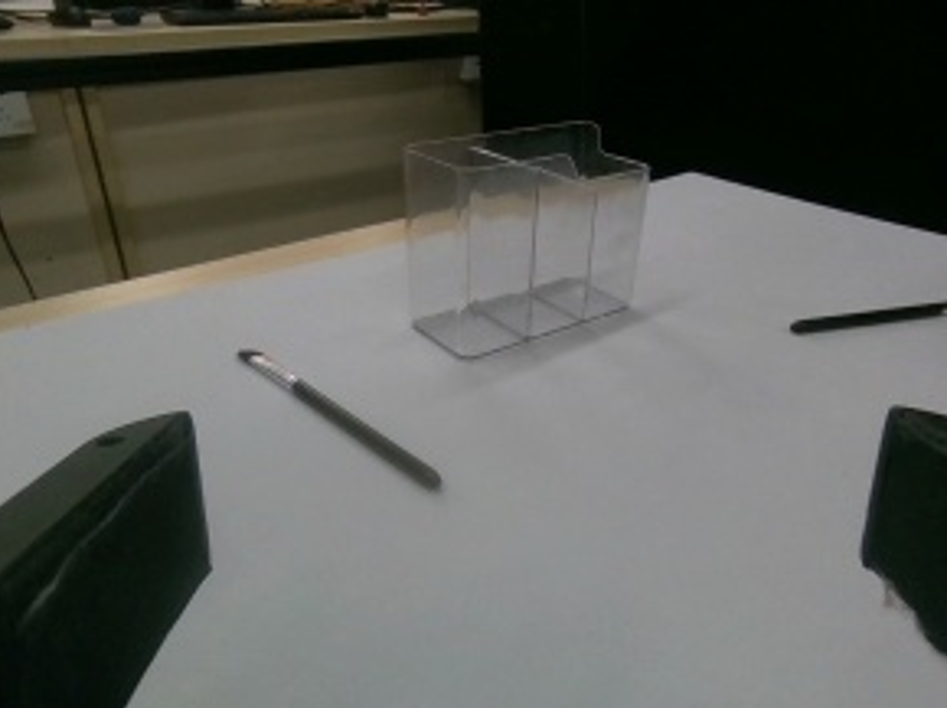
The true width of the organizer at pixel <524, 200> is 13.1 centimetres.
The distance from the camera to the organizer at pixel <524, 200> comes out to 34.5 centimetres.
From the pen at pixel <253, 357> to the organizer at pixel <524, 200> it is 16.0 centimetres.
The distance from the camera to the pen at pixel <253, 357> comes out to 36.8 centimetres.
